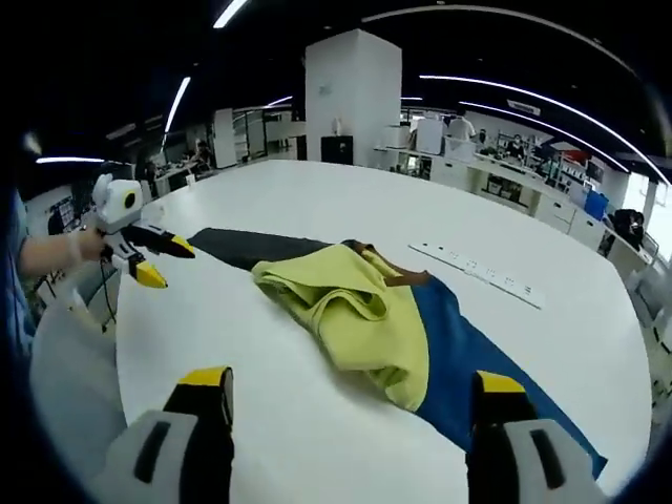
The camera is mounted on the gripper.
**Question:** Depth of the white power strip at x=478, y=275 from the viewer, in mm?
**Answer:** 354 millimeters.

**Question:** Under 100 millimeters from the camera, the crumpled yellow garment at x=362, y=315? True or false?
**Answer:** False.

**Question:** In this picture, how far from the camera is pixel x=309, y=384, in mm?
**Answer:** 207 millimeters.

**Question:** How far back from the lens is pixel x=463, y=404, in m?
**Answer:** 0.173 meters.

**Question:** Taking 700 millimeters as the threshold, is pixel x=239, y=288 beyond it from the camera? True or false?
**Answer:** False.

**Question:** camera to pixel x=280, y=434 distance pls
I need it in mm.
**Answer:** 159 millimeters.

